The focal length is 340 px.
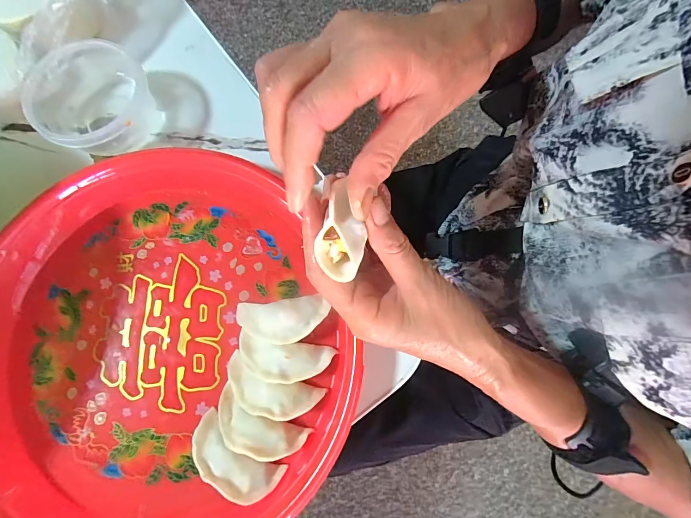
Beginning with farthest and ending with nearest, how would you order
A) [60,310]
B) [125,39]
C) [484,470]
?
[484,470], [125,39], [60,310]

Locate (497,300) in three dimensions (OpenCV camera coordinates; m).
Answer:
(0.148, 0.040, 0.335)

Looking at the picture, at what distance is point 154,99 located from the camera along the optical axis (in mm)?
340

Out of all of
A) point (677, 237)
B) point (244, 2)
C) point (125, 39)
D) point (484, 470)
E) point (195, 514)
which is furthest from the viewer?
point (244, 2)

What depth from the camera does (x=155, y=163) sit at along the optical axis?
0.301 meters

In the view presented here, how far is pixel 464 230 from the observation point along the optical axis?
0.354m

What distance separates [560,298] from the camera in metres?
0.222

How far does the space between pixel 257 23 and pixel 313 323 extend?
116.1 cm

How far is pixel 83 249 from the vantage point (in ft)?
0.992

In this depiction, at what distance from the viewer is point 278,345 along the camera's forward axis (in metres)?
0.271

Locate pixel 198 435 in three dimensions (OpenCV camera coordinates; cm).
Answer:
(-11.1, 13.4, 26.1)

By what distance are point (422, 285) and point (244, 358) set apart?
0.536 ft

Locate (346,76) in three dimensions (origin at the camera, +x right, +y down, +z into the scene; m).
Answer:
(0.000, -0.080, 0.150)

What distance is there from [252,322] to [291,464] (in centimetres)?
11.3

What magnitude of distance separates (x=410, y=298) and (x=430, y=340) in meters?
0.028

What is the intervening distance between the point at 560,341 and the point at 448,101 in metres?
0.212

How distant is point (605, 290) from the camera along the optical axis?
17.9 cm

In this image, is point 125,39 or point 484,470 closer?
point 125,39

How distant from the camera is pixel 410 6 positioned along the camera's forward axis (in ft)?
3.637

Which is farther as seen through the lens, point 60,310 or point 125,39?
point 125,39

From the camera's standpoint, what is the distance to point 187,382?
28.3 centimetres

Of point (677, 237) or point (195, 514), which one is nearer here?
point (677, 237)

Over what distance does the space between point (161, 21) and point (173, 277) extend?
0.277 meters
